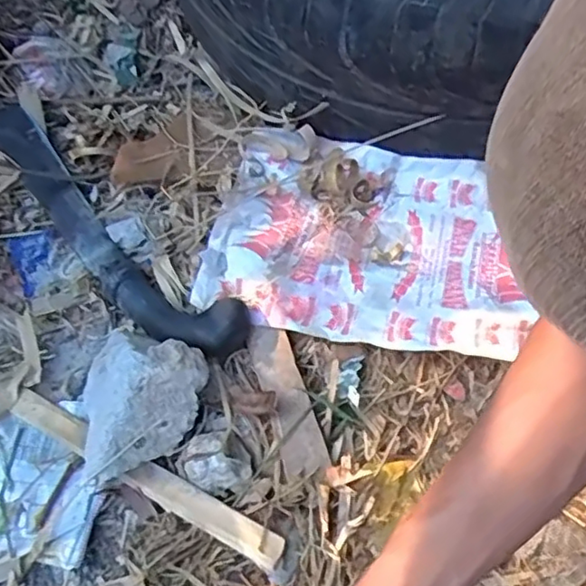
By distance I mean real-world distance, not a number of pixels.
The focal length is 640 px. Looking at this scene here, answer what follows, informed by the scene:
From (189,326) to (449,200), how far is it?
26.2cm

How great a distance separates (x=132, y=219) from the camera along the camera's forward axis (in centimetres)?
57.1

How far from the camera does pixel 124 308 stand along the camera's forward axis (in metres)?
0.523

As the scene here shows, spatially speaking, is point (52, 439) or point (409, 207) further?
point (409, 207)

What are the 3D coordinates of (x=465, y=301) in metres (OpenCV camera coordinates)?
(0.139, 0.007, 0.511)

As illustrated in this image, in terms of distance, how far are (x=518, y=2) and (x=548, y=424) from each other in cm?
31.3

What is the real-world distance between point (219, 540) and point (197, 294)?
190 millimetres

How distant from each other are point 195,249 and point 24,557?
0.883 ft

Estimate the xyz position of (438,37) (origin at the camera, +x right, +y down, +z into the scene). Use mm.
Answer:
(107, -187, 465)

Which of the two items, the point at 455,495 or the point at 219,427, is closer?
the point at 455,495

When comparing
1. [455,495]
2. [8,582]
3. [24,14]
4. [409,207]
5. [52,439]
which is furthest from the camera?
[24,14]

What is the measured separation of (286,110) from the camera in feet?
1.923

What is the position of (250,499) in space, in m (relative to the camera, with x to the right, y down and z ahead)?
(-0.030, 0.147, 0.453)

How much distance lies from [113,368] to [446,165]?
342mm

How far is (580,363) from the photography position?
301 mm

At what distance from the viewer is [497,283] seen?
52.1 centimetres

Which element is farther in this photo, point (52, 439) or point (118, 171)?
point (118, 171)

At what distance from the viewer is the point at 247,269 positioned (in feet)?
1.759

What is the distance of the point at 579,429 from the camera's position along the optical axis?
0.987 ft

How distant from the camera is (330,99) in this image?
55.1cm

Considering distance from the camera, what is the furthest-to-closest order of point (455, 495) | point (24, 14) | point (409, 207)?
point (24, 14) → point (409, 207) → point (455, 495)

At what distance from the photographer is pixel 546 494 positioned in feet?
0.992

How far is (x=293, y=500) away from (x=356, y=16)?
0.357m
